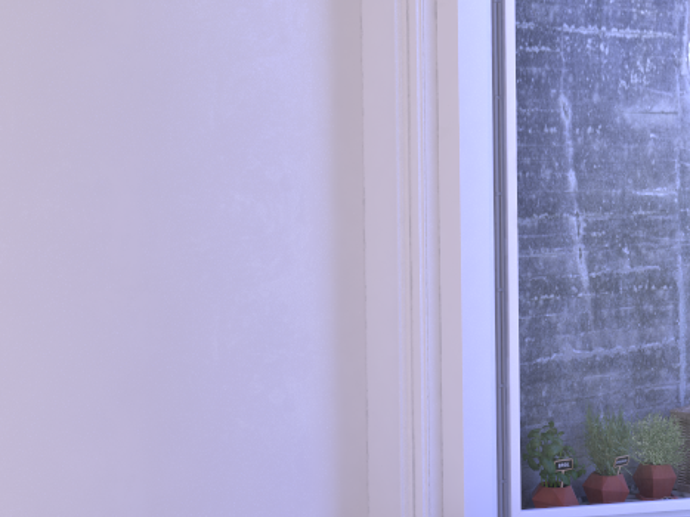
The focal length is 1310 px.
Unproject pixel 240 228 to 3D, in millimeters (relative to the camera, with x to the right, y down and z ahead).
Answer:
(-295, -86, 3680)

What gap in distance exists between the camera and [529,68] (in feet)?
12.4

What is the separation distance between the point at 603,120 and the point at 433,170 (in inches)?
21.5

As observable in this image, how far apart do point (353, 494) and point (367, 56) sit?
131 cm

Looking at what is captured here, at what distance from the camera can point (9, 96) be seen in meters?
3.25

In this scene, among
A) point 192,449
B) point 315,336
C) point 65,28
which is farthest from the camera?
point 315,336

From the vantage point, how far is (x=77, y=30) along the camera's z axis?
11.0 feet

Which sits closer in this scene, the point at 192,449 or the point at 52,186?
the point at 52,186

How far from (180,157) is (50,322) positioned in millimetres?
573

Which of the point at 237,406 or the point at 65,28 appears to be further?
the point at 237,406

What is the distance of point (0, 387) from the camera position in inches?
129

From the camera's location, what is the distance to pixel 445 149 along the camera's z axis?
3.71 metres

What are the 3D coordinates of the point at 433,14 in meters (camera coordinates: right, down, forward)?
(0.25, -0.70, 3.70)

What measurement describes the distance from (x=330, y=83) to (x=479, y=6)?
19.5 inches

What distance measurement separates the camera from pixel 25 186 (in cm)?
329

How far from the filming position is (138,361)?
11.5ft

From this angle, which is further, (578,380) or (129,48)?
(578,380)

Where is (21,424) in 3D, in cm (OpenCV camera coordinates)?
(-82, 42, 331)

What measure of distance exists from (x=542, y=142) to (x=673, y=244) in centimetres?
51

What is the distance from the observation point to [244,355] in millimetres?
3709

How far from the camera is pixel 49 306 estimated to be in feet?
11.0

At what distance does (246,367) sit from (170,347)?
25cm

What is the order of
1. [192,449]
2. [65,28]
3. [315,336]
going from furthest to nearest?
[315,336] > [192,449] > [65,28]
